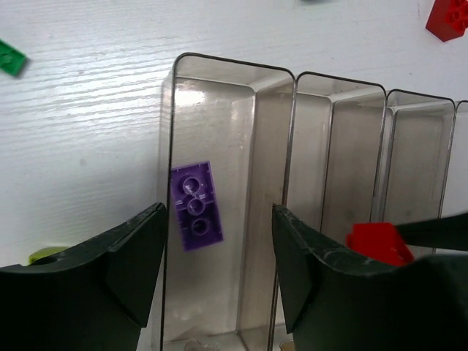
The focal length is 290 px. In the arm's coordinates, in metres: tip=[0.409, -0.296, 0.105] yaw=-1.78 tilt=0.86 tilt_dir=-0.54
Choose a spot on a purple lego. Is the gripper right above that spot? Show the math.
Purple lego: at (192, 186)
Where the gripper would land: (190, 194)
Gap right in the image ≈ 0.002 m
Gap up in the image ≈ 0.006 m
Image right, in the arm's axes = (cos(yaw), sin(yaw)) = (cos(-1.78), sin(-1.78)) = (-0.208, -0.978)
Image up, in the arm's axes = (-sin(yaw), cos(yaw)) = (0.978, -0.208)
Move = gap right × image right + gap up × image up = 0.002 × (-0.208, -0.978) + 0.006 × (0.978, -0.208) = (0.005, -0.003) m
Goal = tip + move = (0.409, -0.296) + (0.005, -0.003) = (0.414, -0.299) m
Length of the move = √(0.005² + (-0.003)²) = 0.006 m
Lined up (within 0.02 m)? 0.006 < 0.02, so yes
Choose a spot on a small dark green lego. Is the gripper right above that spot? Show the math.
Small dark green lego: at (12, 58)
Where the gripper would land: (190, 194)
Gap right in the image ≈ -0.110 m
Gap up in the image ≈ 0.088 m
Image right, in the arm's axes = (cos(yaw), sin(yaw)) = (cos(-1.78), sin(-1.78)) = (-0.208, -0.978)
Image up, in the arm's axes = (-sin(yaw), cos(yaw)) = (0.978, -0.208)
Move = gap right × image right + gap up × image up = -0.110 × (-0.208, -0.978) + 0.088 × (0.978, -0.208) = (0.109, 0.089) m
Goal = tip + move = (0.409, -0.296) + (0.109, 0.089) = (0.518, -0.207) m
Length of the move = √(0.109² + 0.089²) = 0.141 m
Lined up (within 0.02 m)? 0.141 ≥ 0.02, so no
